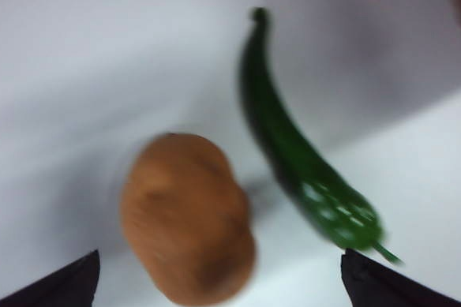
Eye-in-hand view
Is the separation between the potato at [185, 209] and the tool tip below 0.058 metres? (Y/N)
Y

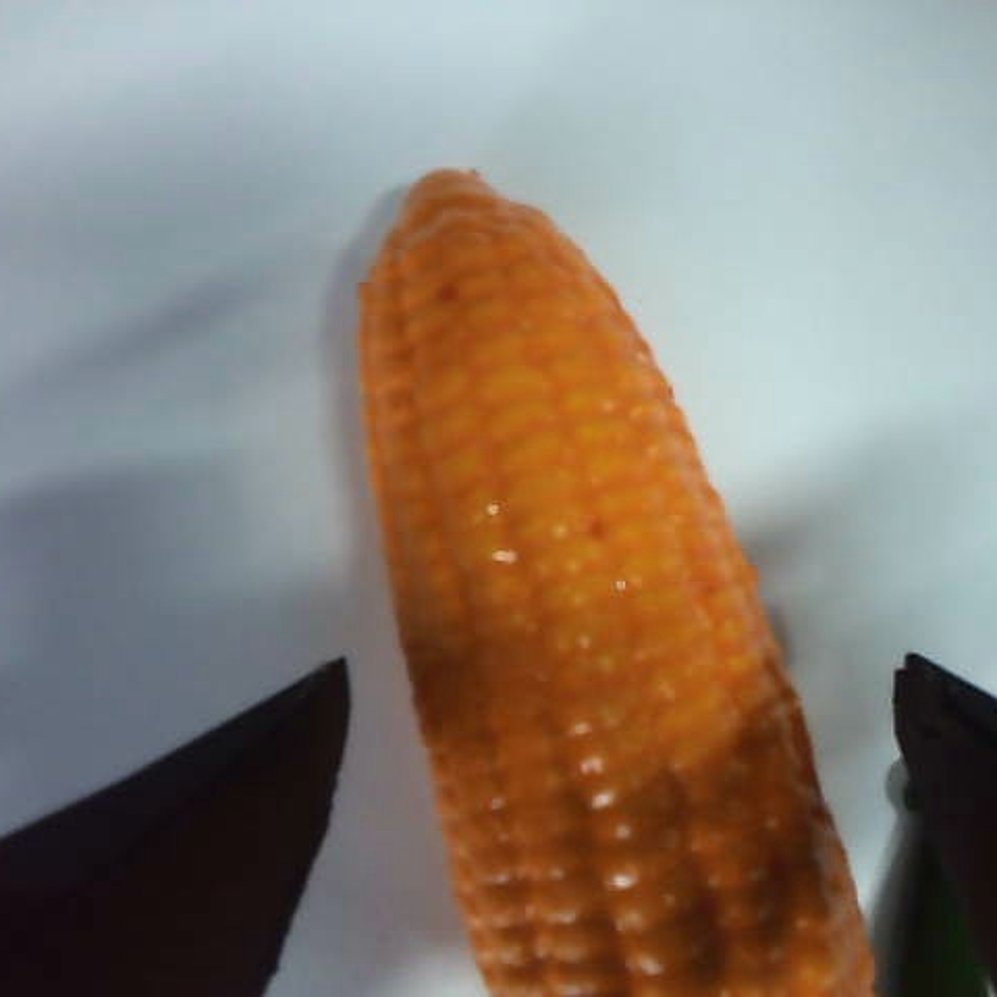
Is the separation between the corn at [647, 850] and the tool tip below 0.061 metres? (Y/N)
Y

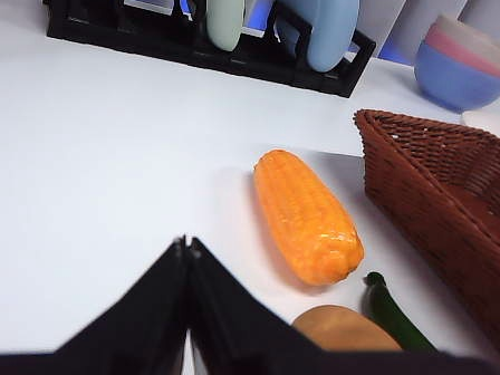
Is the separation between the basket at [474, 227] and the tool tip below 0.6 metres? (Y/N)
Y

